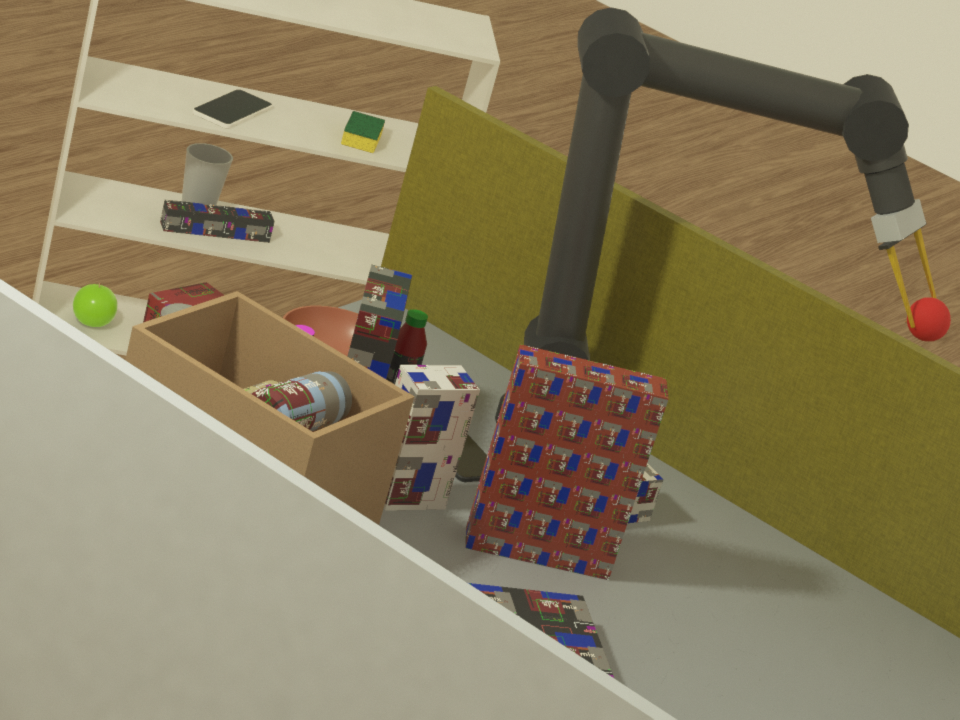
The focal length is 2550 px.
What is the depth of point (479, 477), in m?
3.490
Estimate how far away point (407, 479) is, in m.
3.350
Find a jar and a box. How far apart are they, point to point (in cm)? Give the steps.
Jar: at (310, 399), depth ≈ 314.1 cm
Box: at (565, 462), depth ≈ 327.0 cm
Gap in the image plane ≈ 32.9 cm
Depth gap = 327.0 − 314.1 = 12.9 cm
Total distance = √(gap in the image plane² + depth gap²) = √(32.9² + 12.9²) = 35.3 cm
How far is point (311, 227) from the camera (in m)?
4.594
